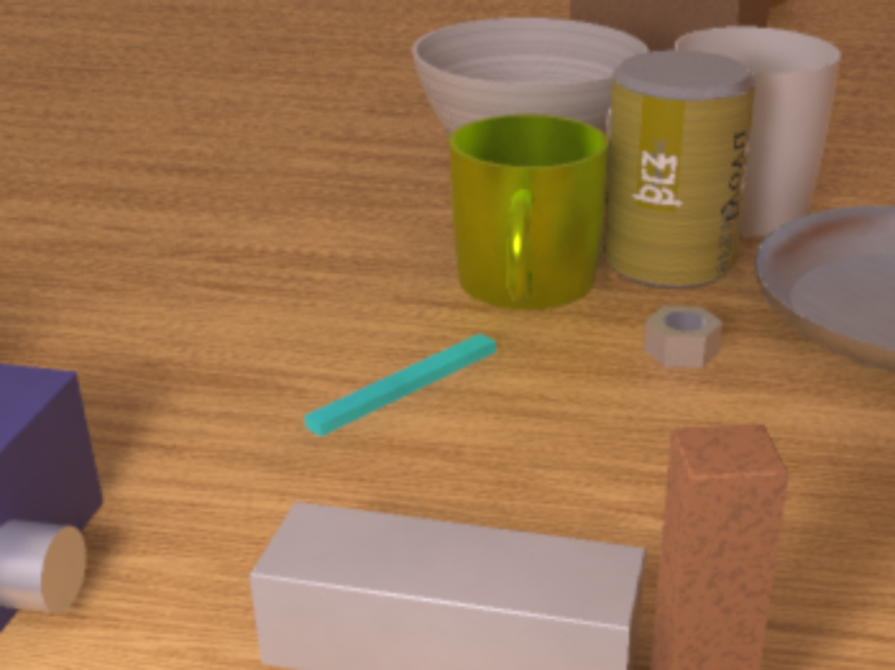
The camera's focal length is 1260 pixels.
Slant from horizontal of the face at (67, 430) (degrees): 90
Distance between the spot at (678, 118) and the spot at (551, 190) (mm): 74
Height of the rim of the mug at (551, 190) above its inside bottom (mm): 71
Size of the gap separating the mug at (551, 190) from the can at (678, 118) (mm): 5
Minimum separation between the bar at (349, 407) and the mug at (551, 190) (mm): 22
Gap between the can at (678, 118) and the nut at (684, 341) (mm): 49
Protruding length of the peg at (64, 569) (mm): 21
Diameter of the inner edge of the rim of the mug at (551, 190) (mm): 76
